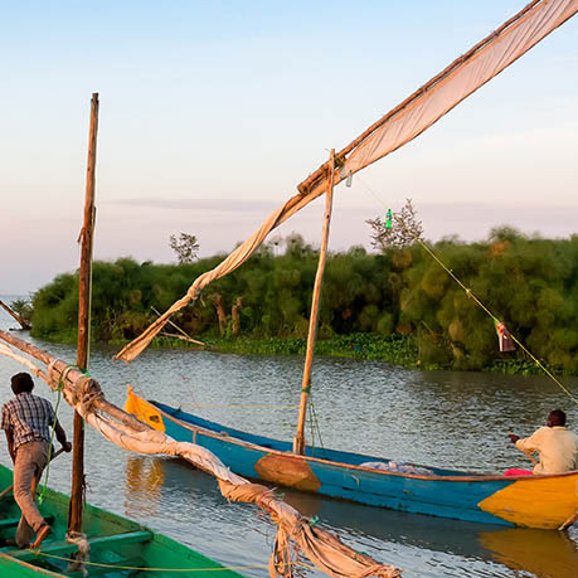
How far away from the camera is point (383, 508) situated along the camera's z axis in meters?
12.5

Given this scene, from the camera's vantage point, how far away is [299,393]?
25599 millimetres

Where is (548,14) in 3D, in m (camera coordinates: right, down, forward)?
(2.42, -2.55, 8.41)

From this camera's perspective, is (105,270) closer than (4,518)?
No

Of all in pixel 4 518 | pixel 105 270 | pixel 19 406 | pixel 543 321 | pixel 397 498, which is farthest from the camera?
pixel 105 270

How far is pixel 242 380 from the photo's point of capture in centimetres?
2871

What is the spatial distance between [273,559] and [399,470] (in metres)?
6.12

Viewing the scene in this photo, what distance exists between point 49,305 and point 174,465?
34.0 metres

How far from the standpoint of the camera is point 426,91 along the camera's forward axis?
9.18 meters

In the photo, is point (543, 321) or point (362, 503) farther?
point (543, 321)

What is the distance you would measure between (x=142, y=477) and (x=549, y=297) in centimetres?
1884

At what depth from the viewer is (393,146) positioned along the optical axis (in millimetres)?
10040

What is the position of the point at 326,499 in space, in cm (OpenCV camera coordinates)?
(57, 317, 1318)

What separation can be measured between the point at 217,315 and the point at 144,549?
118 feet

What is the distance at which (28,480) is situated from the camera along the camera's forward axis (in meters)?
8.50

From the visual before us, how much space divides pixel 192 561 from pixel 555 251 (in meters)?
25.9

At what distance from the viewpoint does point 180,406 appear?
2311 centimetres

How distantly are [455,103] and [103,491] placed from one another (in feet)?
27.4

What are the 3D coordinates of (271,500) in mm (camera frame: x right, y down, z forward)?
(-129, 1552, 6406)

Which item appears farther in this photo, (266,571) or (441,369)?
(441,369)

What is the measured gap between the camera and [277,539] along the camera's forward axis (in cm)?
642

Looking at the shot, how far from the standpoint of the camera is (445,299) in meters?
32.1

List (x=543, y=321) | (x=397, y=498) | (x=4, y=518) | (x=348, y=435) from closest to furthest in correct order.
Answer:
(x=4, y=518)
(x=397, y=498)
(x=348, y=435)
(x=543, y=321)
